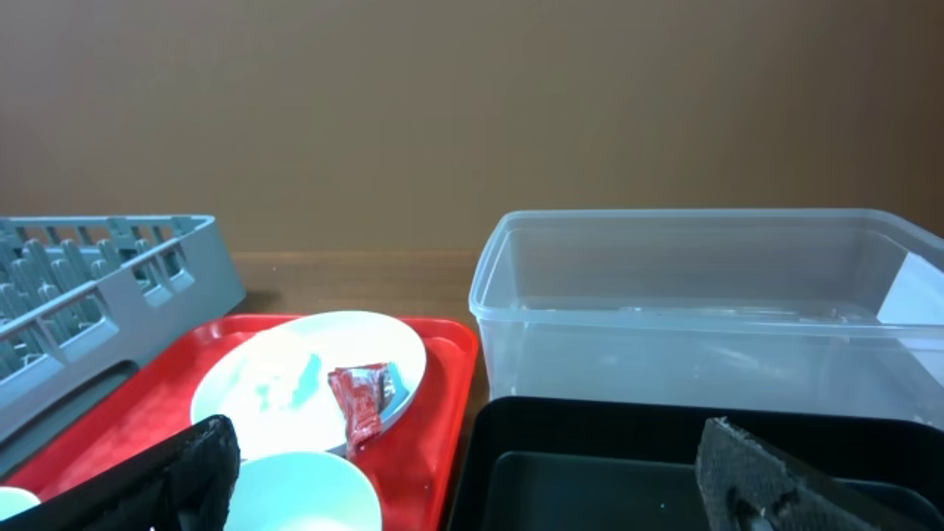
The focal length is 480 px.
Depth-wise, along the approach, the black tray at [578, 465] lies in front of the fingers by 16 cm.
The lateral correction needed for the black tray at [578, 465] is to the right.
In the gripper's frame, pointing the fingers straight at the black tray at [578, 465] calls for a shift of 7 cm right and 18 cm down.
